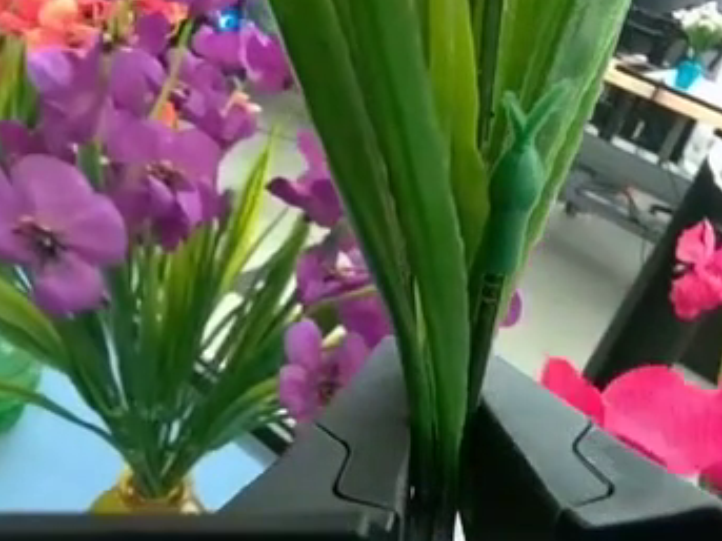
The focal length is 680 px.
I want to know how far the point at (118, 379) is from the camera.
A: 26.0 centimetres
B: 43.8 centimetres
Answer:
A
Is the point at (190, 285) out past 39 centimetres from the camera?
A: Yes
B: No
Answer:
B
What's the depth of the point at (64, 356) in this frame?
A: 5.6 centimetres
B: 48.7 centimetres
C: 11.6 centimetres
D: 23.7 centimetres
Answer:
D
